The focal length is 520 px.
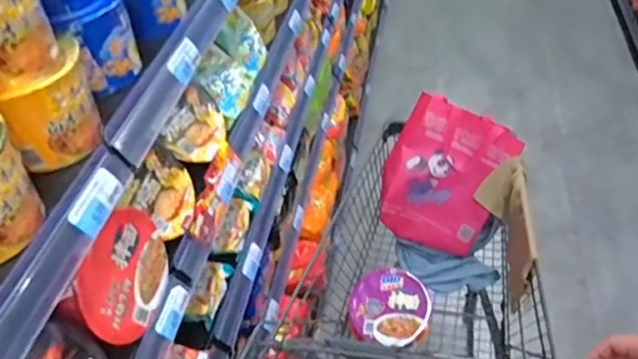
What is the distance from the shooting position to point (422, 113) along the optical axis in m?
1.252

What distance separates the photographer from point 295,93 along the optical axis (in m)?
1.485

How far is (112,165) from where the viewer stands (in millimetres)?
661

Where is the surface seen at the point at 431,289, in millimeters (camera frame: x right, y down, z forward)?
(296, 287, 1312)

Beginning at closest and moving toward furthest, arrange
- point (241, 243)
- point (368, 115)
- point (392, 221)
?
point (241, 243) < point (392, 221) < point (368, 115)

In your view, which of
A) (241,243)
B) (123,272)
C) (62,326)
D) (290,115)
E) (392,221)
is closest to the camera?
(62,326)

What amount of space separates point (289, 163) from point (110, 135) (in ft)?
2.210

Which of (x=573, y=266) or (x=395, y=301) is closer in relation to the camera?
(x=395, y=301)

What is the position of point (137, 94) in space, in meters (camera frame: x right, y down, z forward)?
(-0.231, -0.110, 0.761)

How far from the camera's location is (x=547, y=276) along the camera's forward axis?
1.832m

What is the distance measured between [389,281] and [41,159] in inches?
30.93

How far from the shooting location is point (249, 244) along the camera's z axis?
1.153 m

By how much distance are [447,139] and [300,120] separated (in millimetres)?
454

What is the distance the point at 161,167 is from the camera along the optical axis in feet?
2.958

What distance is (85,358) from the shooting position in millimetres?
676

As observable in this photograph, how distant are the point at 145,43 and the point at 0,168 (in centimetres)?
32.7

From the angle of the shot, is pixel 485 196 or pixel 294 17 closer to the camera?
pixel 485 196

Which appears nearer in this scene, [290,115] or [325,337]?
[325,337]

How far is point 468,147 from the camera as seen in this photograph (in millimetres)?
1216

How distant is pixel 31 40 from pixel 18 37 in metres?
0.013

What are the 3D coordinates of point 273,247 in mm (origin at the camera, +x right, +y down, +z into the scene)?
(-102, 173, 1337)

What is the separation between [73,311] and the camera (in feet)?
2.234
